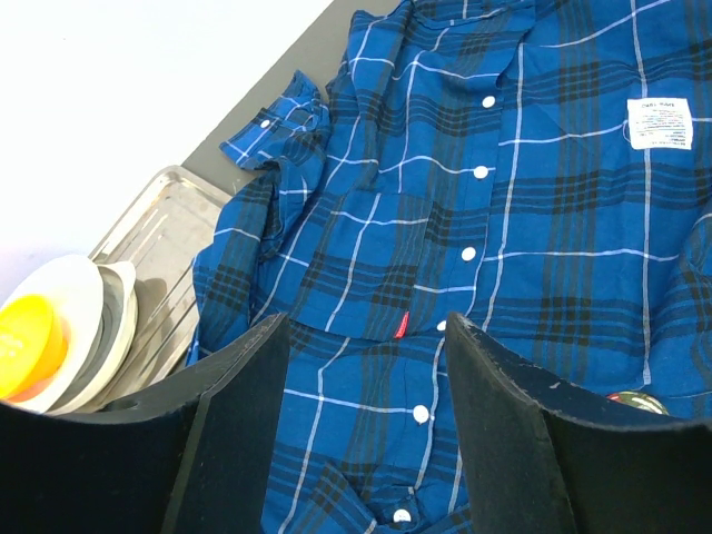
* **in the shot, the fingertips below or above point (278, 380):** above
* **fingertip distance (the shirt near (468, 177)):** 30.1 centimetres
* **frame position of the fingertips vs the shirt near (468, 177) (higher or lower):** lower
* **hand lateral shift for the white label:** right: 23.9 centimetres
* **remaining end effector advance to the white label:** 23.7 centimetres
